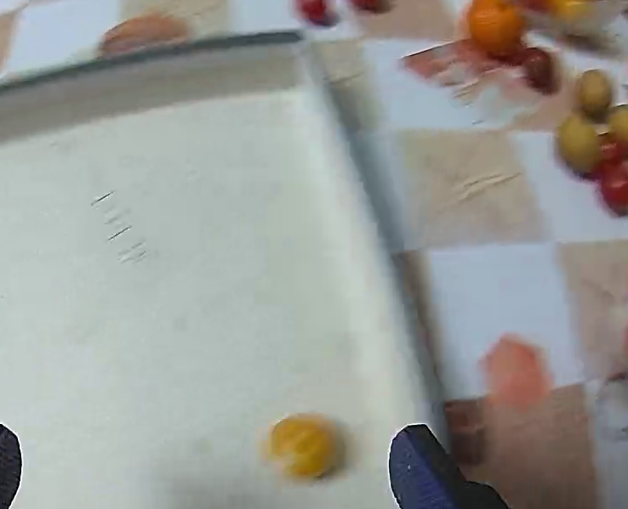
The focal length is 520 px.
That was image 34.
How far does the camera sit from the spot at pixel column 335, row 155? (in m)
0.224
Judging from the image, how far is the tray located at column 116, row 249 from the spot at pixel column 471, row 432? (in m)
0.157
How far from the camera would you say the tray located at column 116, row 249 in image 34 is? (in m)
0.199
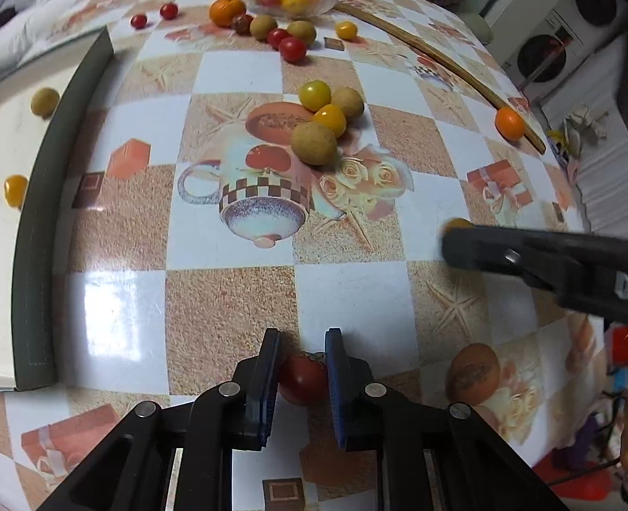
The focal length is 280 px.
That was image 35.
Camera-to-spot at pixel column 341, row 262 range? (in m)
0.147
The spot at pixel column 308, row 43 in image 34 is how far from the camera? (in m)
0.222
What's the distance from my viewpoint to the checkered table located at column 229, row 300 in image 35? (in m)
0.128
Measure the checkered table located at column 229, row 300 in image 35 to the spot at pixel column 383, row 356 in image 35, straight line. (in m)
0.084
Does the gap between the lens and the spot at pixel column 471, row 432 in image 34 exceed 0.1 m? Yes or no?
yes
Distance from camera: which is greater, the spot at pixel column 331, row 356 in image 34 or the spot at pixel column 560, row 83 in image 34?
spot at pixel column 560, row 83 in image 34
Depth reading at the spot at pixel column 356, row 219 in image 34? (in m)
0.212
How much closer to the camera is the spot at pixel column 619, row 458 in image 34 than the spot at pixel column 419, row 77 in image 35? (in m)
0.042
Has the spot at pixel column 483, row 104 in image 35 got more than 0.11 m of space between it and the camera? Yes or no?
yes
